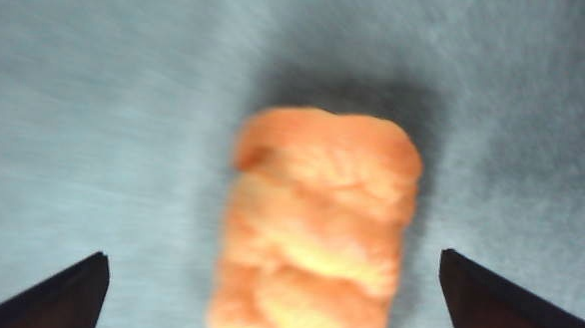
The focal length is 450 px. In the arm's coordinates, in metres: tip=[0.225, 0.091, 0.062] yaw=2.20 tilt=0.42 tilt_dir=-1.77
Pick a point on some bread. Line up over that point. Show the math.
Bread: at (310, 253)
Going straight down, the gripper lands at: (280, 261)
Gap right in the image ≈ 0.009 m
Gap up in the image ≈ 0.004 m
Image right, in the arm's axes = (cos(yaw), sin(yaw)) = (cos(2.20), sin(2.20)) = (-0.589, 0.808)
Image up, in the arm's axes = (-sin(yaw), cos(yaw)) = (-0.808, -0.589)
Move = gap right × image right + gap up × image up = 0.009 × (-0.589, 0.808) + 0.004 × (-0.808, -0.589) = (-0.009, 0.005) m
Goal = tip + move = (0.225, 0.091) + (-0.009, 0.005) = (0.216, 0.096) m
Length of the move = √((-0.009)² + 0.005²) = 0.010 m
Lined up to begin with (within 0.02 m)? 0.010 < 0.02, so yes
